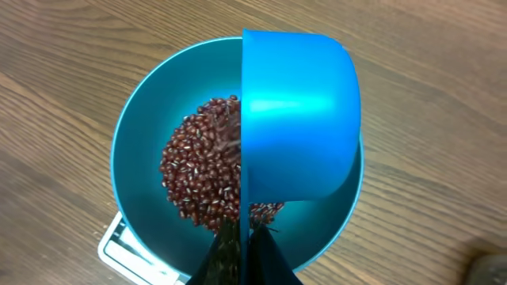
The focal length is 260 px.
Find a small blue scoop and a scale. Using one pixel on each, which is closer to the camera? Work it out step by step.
Small blue scoop: pixel (299, 88), depth ≈ 9.4 cm
Scale: pixel (123, 254), depth ≈ 23.5 cm
Comparison: 9.4 < 23.5
Answer: small blue scoop
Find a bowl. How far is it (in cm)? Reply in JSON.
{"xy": [198, 75], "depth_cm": 20.9}
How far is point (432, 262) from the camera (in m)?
0.25
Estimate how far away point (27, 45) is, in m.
0.30
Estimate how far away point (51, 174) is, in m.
0.27
